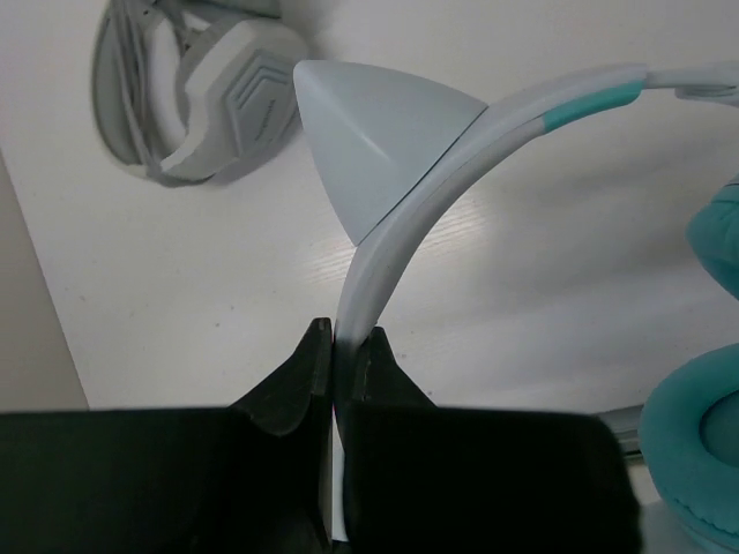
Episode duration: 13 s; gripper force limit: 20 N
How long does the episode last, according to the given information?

The episode lasts 13 seconds.

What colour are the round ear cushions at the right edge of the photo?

Teal, or turquoise

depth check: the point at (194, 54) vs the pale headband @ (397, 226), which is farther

point at (194, 54)

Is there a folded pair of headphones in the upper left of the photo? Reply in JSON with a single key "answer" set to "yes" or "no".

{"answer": "yes"}

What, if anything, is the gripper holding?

The gripper is holding the curved headband of a pair of headphones.

